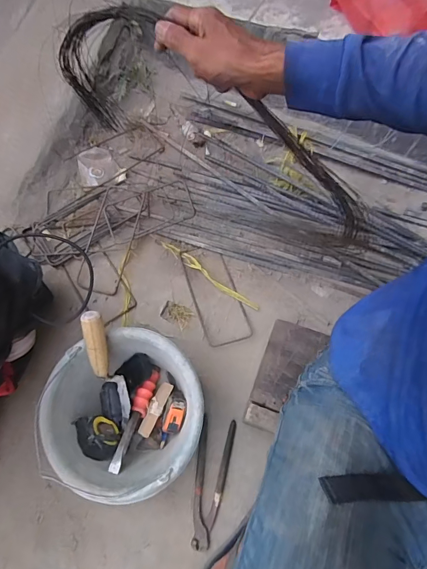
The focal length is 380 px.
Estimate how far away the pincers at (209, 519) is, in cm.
70.2
